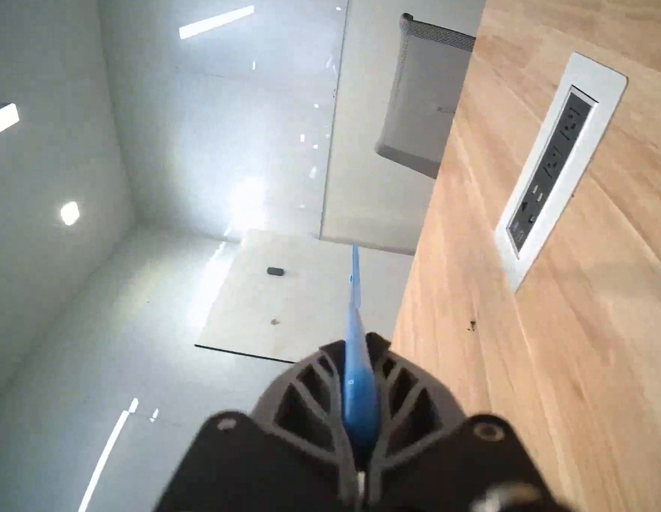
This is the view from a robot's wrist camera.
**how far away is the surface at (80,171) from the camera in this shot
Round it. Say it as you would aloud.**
two hundred seventy-two centimetres

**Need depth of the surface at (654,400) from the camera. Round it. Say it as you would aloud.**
eighteen centimetres

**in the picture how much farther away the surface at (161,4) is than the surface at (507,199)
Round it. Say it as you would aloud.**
one hundred eighty-eight centimetres

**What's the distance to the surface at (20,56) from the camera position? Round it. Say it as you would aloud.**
one hundred eighty-six centimetres

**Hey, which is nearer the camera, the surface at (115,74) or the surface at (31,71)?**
the surface at (31,71)

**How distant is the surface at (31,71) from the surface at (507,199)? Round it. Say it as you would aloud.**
two hundred eighty-three centimetres

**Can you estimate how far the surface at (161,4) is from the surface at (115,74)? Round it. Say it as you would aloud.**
seventy-two centimetres

